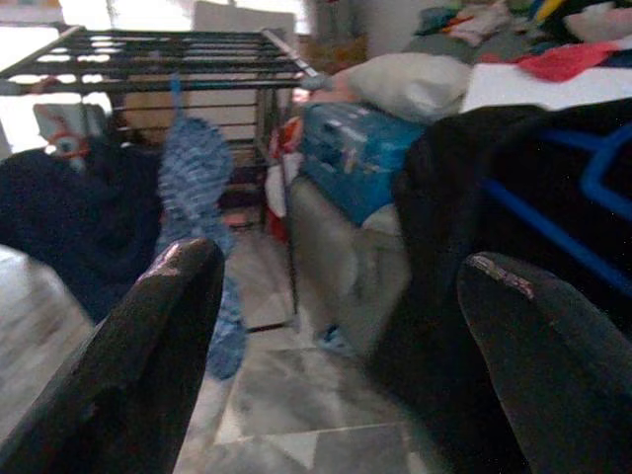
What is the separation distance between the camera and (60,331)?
3.351ft

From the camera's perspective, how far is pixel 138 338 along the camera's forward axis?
0.202 feet

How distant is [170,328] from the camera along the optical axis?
0.066m

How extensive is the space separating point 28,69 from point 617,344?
0.861 meters

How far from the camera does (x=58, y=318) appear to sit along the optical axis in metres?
1.064

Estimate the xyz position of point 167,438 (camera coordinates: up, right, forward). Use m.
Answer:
(-0.034, -0.026, 0.067)

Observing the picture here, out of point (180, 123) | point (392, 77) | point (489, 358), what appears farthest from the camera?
point (392, 77)

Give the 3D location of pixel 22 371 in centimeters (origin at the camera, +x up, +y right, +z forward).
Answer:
(-30.7, -67.1, 90.4)

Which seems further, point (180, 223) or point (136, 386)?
point (180, 223)

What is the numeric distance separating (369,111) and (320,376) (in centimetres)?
68.0

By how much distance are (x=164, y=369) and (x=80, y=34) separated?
1054 mm

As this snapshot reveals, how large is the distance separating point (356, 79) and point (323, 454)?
902mm

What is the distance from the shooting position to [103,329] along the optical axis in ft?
0.209

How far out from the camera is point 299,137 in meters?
1.188

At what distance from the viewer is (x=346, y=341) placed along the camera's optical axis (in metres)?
1.114

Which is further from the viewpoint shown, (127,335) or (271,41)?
(271,41)

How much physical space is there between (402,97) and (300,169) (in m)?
0.436

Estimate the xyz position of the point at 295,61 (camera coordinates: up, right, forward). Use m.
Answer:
(0.392, -0.053, 0.902)

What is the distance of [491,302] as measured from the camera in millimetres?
87

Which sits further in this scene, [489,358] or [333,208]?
[333,208]

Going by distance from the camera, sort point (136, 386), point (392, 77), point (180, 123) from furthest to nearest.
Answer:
1. point (392, 77)
2. point (180, 123)
3. point (136, 386)

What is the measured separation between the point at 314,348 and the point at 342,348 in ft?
0.240

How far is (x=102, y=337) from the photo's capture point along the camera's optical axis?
0.062 metres
